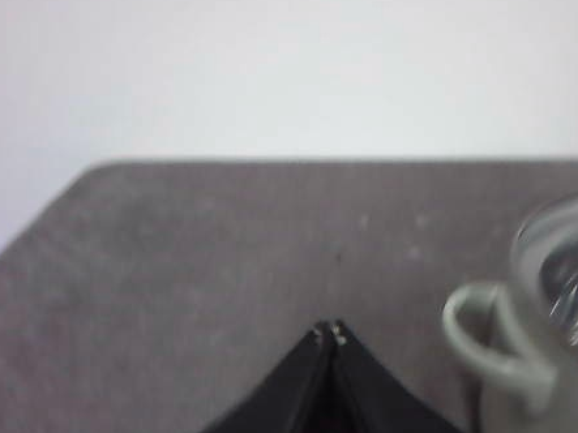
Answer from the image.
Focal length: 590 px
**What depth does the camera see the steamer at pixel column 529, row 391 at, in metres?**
0.257m.

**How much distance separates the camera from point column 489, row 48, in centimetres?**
76.0cm.

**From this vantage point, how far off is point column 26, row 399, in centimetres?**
42.5cm.

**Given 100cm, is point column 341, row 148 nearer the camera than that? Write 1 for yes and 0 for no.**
1

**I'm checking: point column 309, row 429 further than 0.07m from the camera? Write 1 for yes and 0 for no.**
1

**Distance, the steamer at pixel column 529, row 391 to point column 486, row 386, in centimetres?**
7.8cm.

